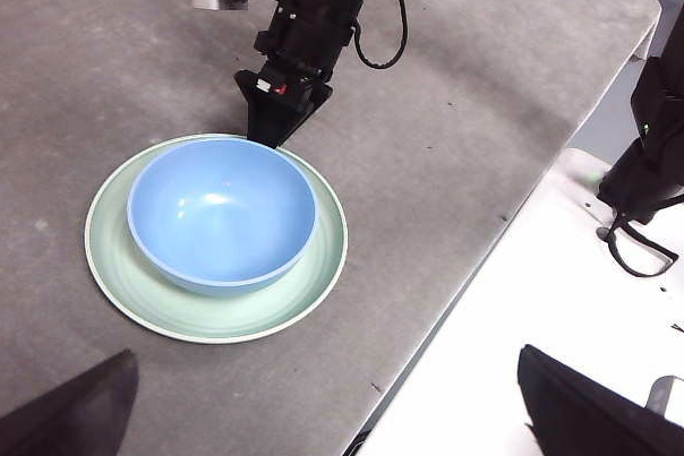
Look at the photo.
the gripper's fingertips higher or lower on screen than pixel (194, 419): higher
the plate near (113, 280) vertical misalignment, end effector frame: down: 0.09 m
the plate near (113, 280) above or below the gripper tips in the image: above
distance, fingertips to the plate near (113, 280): 0.31 m
